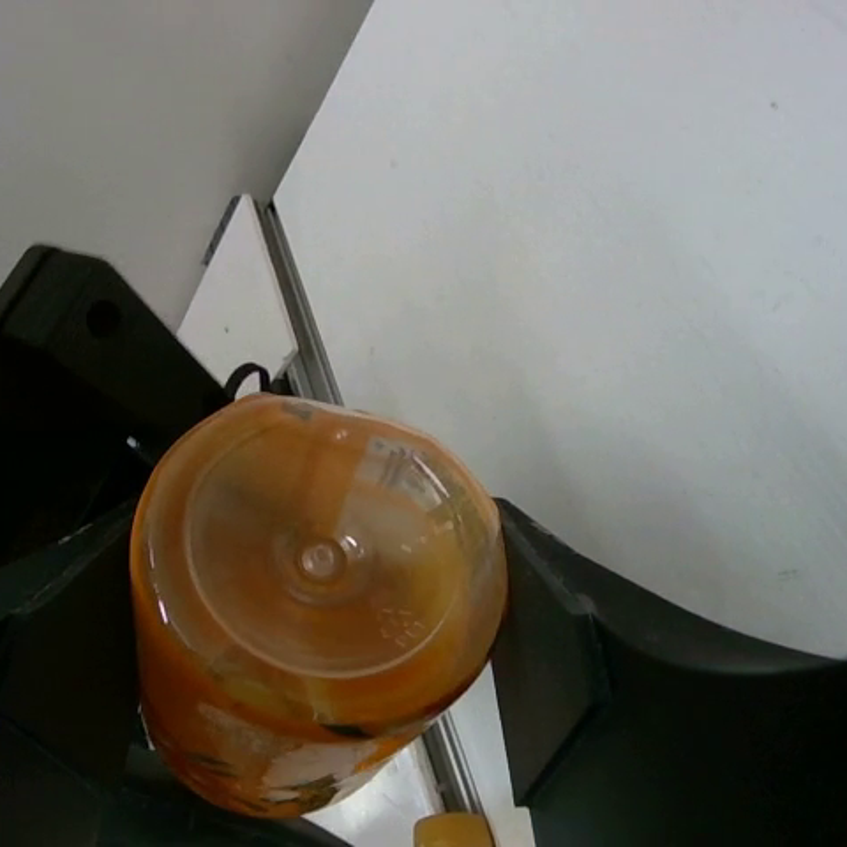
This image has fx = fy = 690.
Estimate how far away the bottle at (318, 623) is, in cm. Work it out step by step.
True span ≈ 8.1 cm
Opposite edges: (318, 404), (318, 807)
Span in pixels = 807 - 404 = 403 px
Depth = focal length * true span / span in pixels = 690 * 8.1 / 403 = 13.9 cm
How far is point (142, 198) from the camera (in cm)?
62.1
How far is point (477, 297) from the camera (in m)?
0.387
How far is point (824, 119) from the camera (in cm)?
24.1
